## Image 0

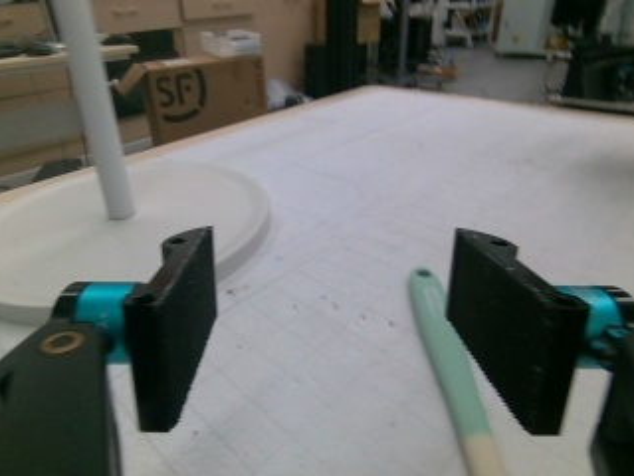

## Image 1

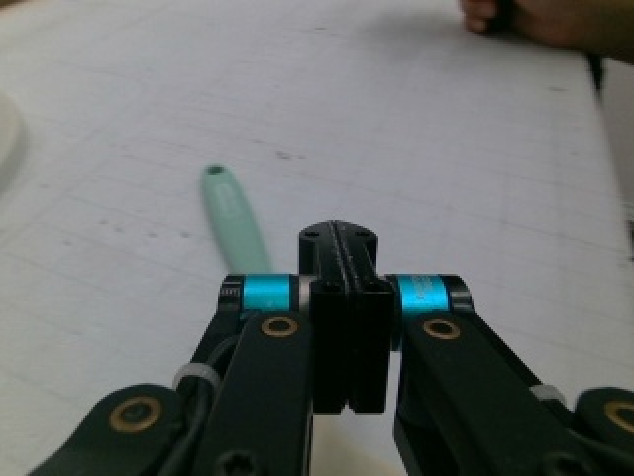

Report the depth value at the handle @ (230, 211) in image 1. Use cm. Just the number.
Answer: 18.9
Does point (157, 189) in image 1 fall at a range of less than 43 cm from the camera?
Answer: Yep.
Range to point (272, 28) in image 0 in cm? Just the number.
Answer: 302.5
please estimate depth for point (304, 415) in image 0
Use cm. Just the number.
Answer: 17.0
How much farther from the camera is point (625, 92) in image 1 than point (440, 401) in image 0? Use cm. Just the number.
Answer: 81.9
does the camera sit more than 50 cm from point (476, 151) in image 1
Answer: Nope.
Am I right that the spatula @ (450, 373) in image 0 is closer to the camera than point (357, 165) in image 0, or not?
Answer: Yep.
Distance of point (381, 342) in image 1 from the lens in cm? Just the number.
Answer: 7.9
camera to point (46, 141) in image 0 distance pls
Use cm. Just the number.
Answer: 225.1
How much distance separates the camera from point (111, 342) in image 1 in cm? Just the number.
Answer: 14.5
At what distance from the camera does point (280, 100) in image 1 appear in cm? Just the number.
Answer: 27.8
